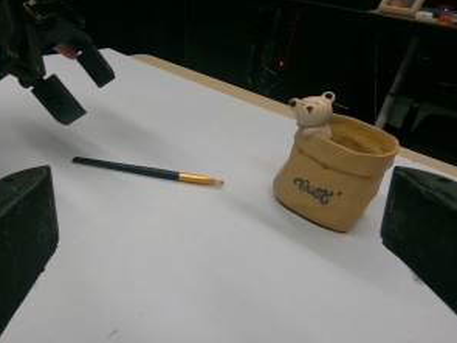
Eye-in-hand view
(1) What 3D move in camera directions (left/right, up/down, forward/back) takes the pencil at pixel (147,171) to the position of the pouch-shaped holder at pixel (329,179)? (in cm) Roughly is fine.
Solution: 15 right / 0 down / 6 back
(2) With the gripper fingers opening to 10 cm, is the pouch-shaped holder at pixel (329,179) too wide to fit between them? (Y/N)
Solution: N
